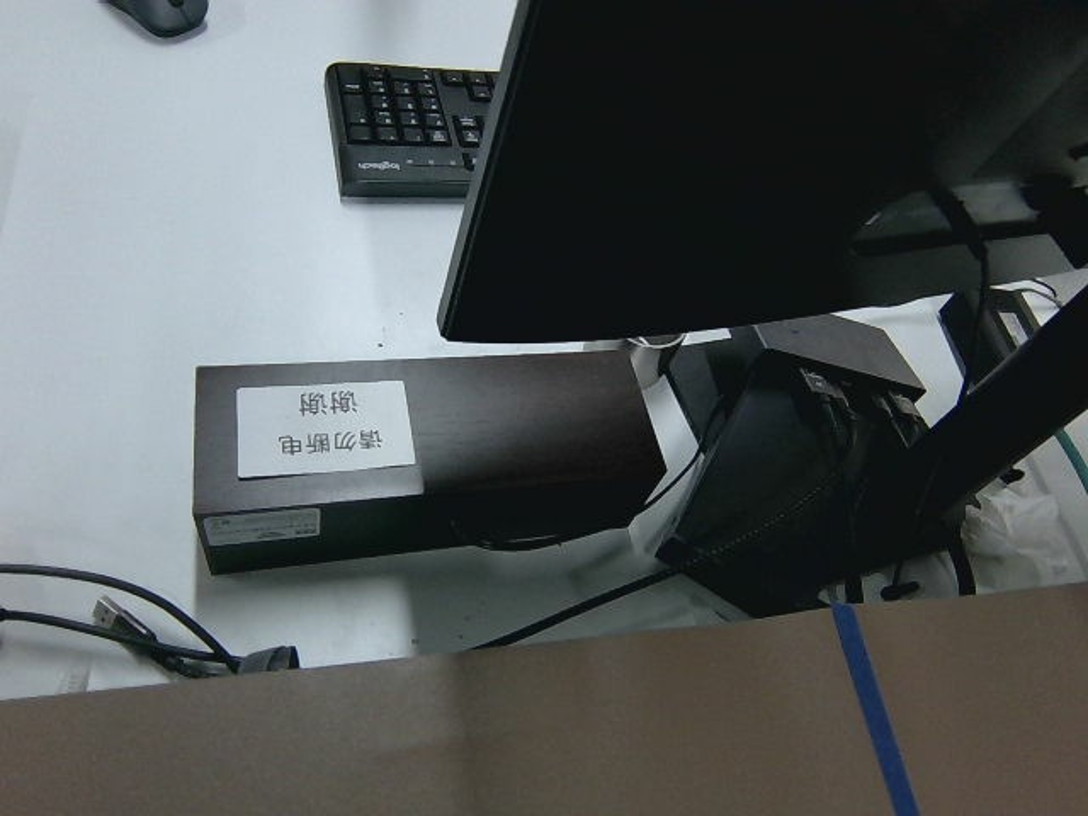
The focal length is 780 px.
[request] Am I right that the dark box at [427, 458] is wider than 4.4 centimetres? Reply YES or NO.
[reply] YES
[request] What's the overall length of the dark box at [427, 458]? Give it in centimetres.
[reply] It comes to about 22.5 centimetres.
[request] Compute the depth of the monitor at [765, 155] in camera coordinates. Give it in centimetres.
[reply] The camera is 28.7 centimetres from the monitor at [765, 155].
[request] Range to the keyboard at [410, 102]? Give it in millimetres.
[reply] That's 612 millimetres.
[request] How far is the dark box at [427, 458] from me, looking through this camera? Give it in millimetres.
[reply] 381 millimetres from the camera.
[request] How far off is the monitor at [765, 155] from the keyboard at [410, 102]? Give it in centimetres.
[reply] About 40.1 centimetres, straight-line.
